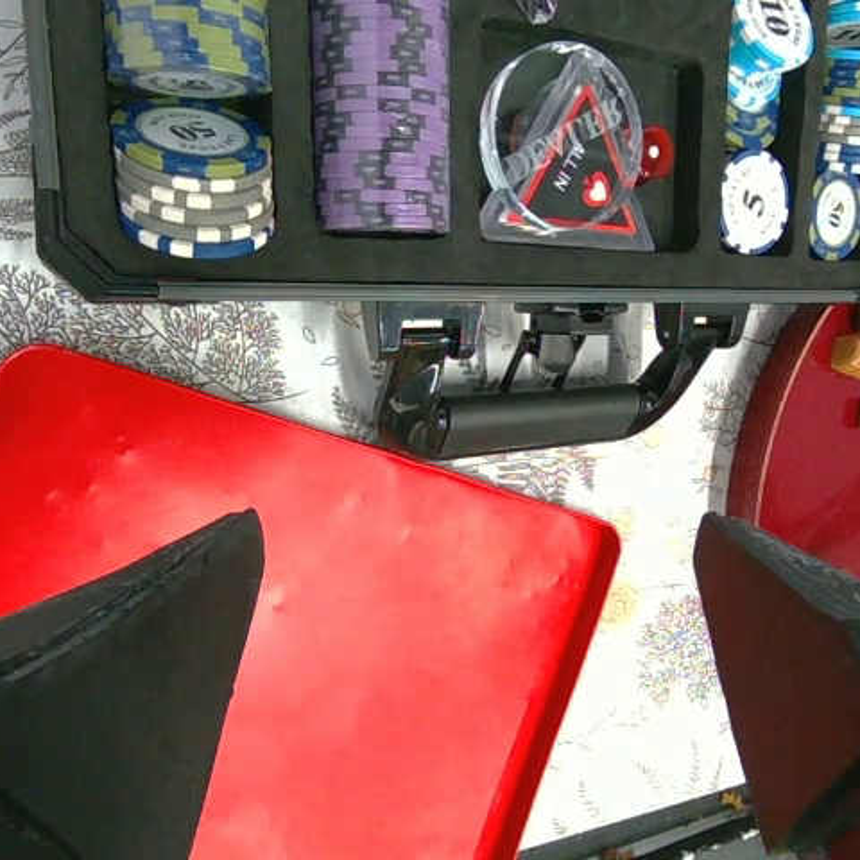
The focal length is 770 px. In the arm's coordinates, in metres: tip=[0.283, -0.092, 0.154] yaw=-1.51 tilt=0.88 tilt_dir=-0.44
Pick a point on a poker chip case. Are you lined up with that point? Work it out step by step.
Poker chip case: at (663, 40)
Where the gripper would land if it went straight down: (283, 444)
Gap right in the image ≈ 0.121 m
Gap up in the image ≈ 0.140 m
Image right, in the arm's axes = (cos(yaw), sin(yaw)) = (cos(-1.51), sin(-1.51)) = (0.061, -0.998)
Image up, in the arm's axes = (-sin(yaw), cos(yaw)) = (0.998, 0.061)
Move = gap right × image right + gap up × image up = 0.121 × (0.061, -0.998) + 0.140 × (0.998, 0.061) = (0.147, -0.112) m
Goal = tip + move = (0.283, -0.092) + (0.147, -0.112) = (0.430, -0.204) m
Length of the move = √(0.147² + (-0.112)²) = 0.185 m
Lined up (within 0.02 m)? 0.185 ≥ 0.02, so no
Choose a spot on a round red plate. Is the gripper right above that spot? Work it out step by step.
Round red plate: at (832, 479)
Where the gripper would land if it went straight down: (283, 444)
Gap right in the image ≈ 0.300 m
Gap up in the image ≈ -0.040 m
Image right, in the arm's axes = (cos(yaw), sin(yaw)) = (cos(-1.51), sin(-1.51)) = (0.061, -0.998)
Image up, in the arm's axes = (-sin(yaw), cos(yaw)) = (0.998, 0.061)
Move = gap right × image right + gap up × image up = 0.300 × (0.061, -0.998) + (-0.040) × (0.998, 0.061) = (-0.022, -0.302) m
Goal = tip + move = (0.283, -0.092) + (-0.022, -0.302) = (0.261, -0.394) m
Length of the move = √((-0.022)² + (-0.302)²) = 0.303 m
Lined up (within 0.02 m)? 0.303 ≥ 0.02, so no
